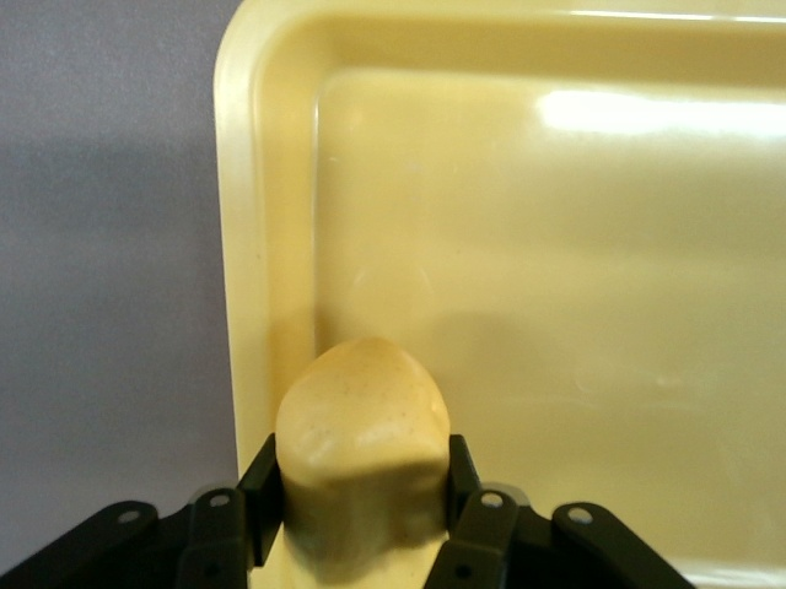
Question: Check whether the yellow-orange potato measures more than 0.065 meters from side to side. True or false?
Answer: false

